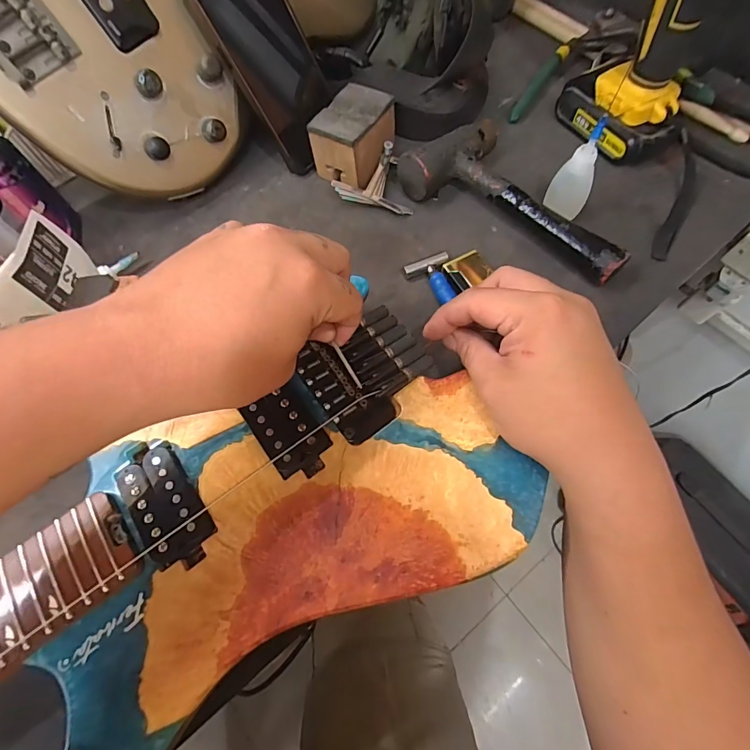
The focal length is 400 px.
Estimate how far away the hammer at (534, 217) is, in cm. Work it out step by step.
Opposite edges: (402, 154), (629, 257)
True size across the view ≈ 22.2 cm
Size in pixels = √((629 - 402)² + (257 - 154)²) = 249 px
Depth = focal length × true size / size in pixels = 400 × 22.2 / 249 = 35.7 cm
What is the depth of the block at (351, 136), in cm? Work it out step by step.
Opposite edges: (352, 83), (352, 187)
True size across the view ≈ 9.9 cm
Size in pixels = 187 - 83 = 104 px
Depth = focal length × true size / size in pixels = 400 × 9.9 / 104 = 38.1 cm
